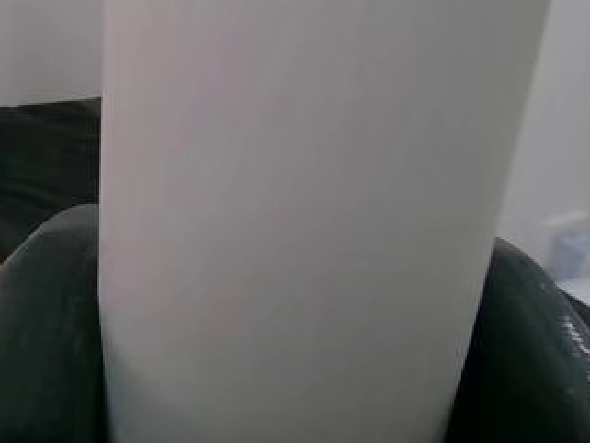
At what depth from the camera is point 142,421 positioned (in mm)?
64

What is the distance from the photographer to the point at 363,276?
5.9 cm

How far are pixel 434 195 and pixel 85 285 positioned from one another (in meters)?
0.032

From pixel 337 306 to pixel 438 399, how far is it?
0.049 ft

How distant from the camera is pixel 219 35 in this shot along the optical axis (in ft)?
0.178

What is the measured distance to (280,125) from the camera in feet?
0.181

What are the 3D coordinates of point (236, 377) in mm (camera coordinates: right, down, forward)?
(-5, 12, 60)

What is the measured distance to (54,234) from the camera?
0.232 feet

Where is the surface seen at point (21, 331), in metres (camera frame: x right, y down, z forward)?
(-0.023, 0.009, 0.059)

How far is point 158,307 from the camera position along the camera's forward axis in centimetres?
6.0

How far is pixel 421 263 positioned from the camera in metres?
0.061

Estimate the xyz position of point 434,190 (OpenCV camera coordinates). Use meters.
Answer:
(0.010, -0.003, 0.059)

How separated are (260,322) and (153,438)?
15mm

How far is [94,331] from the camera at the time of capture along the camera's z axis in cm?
6.5

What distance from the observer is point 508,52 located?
59 mm

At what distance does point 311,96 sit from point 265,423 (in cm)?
2.7

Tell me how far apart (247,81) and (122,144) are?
1.2cm

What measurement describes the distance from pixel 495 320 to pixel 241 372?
0.079 feet
